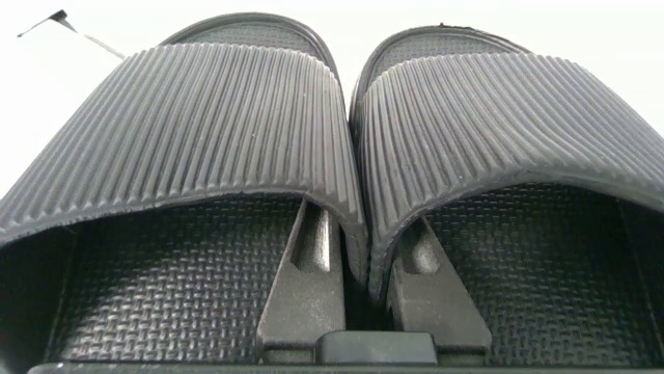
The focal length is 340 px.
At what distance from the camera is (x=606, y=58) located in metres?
0.295

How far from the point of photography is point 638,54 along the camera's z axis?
28.2 centimetres

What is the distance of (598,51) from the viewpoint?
295 millimetres

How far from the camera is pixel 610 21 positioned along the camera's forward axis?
277 millimetres

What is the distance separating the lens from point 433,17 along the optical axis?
0.335 meters

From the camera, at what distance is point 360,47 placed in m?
0.315

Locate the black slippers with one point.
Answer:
(240, 135)

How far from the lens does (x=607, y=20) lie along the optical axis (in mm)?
278
